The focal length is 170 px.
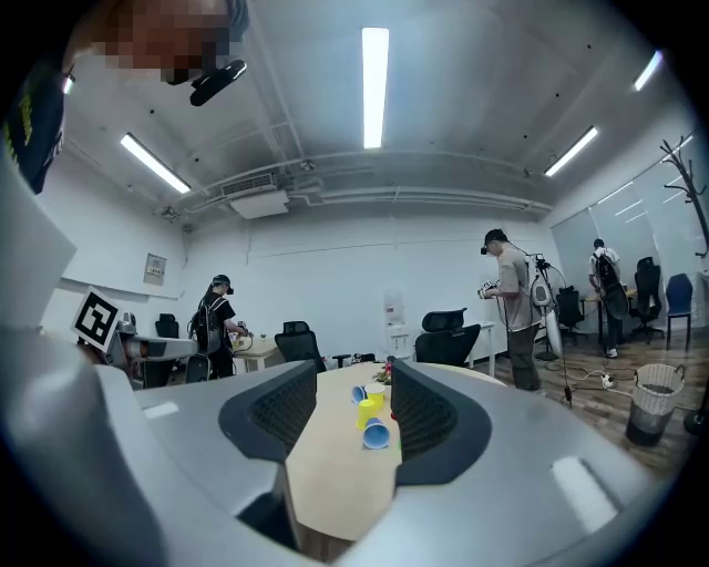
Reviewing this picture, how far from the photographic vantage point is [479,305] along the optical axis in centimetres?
241.1

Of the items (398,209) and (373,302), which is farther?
(398,209)

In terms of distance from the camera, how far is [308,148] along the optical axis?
2.217 metres

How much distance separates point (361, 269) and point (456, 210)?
7.232 ft

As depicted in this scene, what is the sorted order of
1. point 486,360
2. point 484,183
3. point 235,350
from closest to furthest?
point 235,350 → point 486,360 → point 484,183

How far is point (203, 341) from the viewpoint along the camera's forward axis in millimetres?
1064

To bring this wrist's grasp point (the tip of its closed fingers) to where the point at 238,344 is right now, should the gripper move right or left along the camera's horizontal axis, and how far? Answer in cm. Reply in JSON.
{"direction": "left", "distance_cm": 134.6}

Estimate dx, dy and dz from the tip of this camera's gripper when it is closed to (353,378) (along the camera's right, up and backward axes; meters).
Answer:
(0.012, -0.486, -0.729)

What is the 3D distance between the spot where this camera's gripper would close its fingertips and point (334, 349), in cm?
245.9

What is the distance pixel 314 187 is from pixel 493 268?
3376 mm

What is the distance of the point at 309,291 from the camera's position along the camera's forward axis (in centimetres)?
254.0

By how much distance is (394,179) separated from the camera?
265.9cm

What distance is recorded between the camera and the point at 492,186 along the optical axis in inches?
100.89

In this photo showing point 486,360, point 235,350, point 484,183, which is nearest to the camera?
point 235,350

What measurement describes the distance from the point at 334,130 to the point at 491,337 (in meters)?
3.649

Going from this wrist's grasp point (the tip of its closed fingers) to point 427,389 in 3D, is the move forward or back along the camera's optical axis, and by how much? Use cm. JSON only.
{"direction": "back", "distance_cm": 4.5}

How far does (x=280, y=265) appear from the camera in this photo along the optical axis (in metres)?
2.650

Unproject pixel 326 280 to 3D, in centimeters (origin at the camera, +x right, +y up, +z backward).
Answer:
(-41.8, -1.2, -257.0)

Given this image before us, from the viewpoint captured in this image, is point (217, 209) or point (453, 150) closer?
point (453, 150)

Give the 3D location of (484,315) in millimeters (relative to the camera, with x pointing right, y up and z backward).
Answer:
(2236, -598, -2375)

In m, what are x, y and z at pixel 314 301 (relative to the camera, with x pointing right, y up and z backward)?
(-0.599, -0.336, -2.506)

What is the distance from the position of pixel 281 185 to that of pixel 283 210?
45.1 centimetres

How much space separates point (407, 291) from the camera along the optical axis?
2.495 meters

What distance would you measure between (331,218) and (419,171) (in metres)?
1.850

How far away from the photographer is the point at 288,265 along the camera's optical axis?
264.5 centimetres

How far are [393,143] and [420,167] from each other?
65.7cm

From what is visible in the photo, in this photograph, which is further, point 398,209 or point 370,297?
point 398,209
